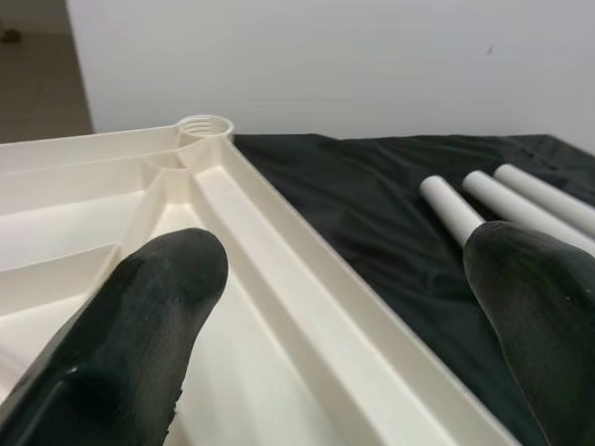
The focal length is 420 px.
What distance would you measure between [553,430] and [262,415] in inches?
6.58

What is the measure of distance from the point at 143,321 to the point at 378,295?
0.256 m

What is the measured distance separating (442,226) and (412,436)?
228mm

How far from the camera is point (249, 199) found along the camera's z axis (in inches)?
13.76

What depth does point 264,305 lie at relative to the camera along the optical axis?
0.264 m

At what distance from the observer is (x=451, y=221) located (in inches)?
14.65

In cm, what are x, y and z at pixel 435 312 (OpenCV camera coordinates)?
(10.0, 6.4, 29.6)

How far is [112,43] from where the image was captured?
0.435 m

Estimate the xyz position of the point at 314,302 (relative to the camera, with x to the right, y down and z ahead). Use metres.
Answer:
(0.011, 0.050, 0.265)

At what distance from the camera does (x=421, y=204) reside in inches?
16.36

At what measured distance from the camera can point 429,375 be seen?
0.219m

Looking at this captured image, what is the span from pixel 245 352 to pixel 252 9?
38.0cm

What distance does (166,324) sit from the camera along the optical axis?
7.0 cm

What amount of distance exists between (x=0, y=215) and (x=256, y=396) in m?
0.255

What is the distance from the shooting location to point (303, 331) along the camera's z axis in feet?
0.798

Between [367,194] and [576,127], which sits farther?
[576,127]

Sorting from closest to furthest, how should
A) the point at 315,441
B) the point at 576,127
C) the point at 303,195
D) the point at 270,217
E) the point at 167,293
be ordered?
the point at 167,293 → the point at 315,441 → the point at 270,217 → the point at 303,195 → the point at 576,127

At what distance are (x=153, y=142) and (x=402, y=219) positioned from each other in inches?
9.69

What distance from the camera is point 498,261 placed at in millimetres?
84

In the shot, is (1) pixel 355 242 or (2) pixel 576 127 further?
(2) pixel 576 127

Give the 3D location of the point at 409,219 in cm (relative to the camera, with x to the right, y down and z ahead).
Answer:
(10.7, -0.3, 39.1)

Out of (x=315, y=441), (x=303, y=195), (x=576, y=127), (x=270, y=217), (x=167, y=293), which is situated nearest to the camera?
(x=167, y=293)

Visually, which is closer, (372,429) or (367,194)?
(372,429)
